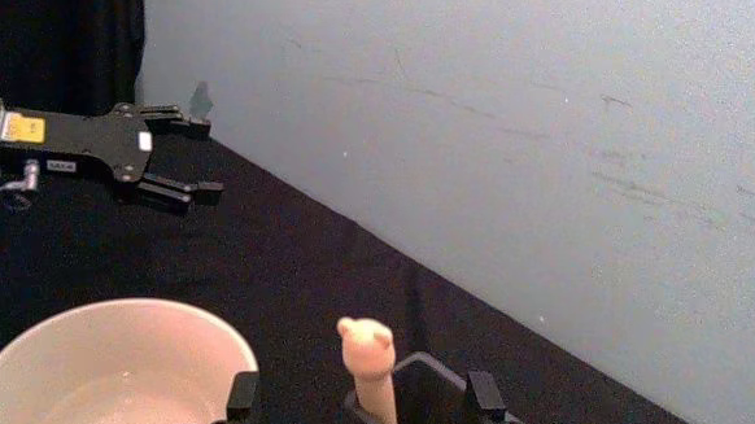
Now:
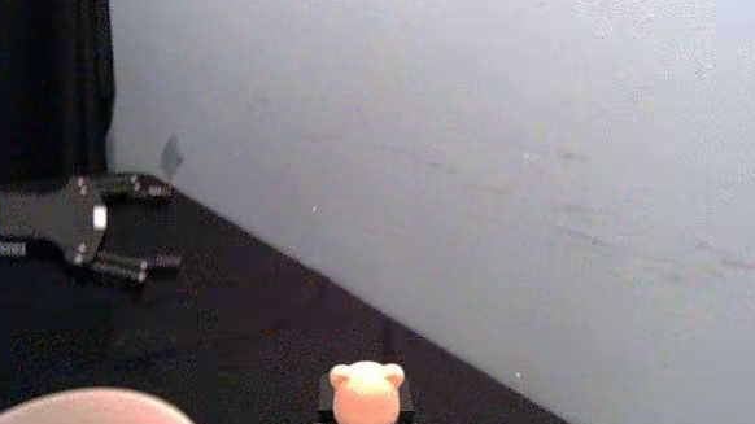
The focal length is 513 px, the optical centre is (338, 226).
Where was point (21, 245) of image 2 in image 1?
[71, 162]
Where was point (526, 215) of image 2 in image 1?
[561, 161]
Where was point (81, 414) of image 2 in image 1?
[132, 320]
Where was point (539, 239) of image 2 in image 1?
[572, 184]
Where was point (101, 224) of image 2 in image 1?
[147, 147]
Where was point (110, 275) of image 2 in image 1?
[156, 194]
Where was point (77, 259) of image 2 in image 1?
[125, 177]
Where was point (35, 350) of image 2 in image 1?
[78, 272]
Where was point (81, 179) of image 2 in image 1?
[125, 105]
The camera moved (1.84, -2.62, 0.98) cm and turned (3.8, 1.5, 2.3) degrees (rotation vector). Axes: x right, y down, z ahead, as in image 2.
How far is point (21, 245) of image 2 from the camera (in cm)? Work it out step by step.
Same point in image 1: (71, 162)
Lens distortion: small
Without the rotation = (71, 162) rotated by (-3.8, -1.5, -2.3) degrees = (53, 207)
Parallax in y = 207 - 245 = -38 px
Pixels from centre = 207 - 226 = -19 px
Depth = (focal length * move down - pixels from centre * move ahead) / parallax = (513 * (-2.62) - (-19) * 0.98) / (-38) = (-1344.06 - (-18.62)) / (-38) = -1325.44 / (-38) = 34.9 cm
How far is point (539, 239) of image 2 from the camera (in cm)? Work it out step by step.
Same point in image 1: (572, 184)
Lens distortion: small
Without the rotation = (572, 184) rotated by (-3.8, -1.5, -2.3) degrees = (554, 209)
Parallax in y = 209 - 239 = -30 px
Pixels from centre = 209 - 226 = -17 px
Depth = (focal length * move down - pixels from centre * move ahead) / parallax = (513 * (-2.62) - (-17) * 0.98) / (-30) = (-1344.06 - (-16.66)) / (-30) = -1327.4 / (-30) = 44.2 cm
